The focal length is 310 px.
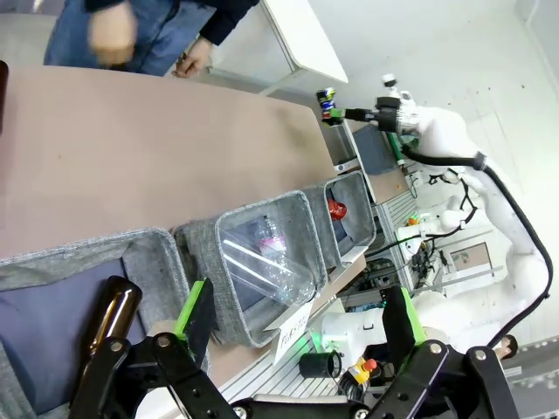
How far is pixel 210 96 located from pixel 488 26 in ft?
10.048

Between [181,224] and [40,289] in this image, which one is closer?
[40,289]

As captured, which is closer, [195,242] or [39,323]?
[39,323]

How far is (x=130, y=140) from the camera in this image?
21.22 inches

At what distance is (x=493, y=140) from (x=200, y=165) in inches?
113.69

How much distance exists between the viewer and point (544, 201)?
2240 millimetres

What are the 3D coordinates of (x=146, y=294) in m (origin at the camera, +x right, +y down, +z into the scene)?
(-0.214, 0.106, 0.444)

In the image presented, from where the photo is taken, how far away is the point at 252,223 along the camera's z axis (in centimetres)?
72.4

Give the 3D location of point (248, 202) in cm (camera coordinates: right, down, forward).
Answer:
(-8.8, -5.3, 73.5)

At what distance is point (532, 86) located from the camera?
2.116 meters

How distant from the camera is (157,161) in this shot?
1.886ft

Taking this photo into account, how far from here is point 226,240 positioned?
0.641m

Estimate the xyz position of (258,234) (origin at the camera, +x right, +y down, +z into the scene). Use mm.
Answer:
(-64, 20, 722)

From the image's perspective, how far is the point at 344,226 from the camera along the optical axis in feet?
3.519

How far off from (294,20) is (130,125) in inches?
51.00

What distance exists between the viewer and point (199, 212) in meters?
0.609

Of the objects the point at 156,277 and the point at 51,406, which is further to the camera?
the point at 156,277

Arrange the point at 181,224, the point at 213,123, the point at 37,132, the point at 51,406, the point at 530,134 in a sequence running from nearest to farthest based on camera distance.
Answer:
1. the point at 51,406
2. the point at 37,132
3. the point at 181,224
4. the point at 213,123
5. the point at 530,134

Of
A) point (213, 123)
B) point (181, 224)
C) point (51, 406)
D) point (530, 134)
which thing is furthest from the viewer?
point (530, 134)

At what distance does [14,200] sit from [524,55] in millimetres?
3572

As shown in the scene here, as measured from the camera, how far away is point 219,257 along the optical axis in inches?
18.70

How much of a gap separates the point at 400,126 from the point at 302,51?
0.870m

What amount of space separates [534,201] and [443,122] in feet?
8.424
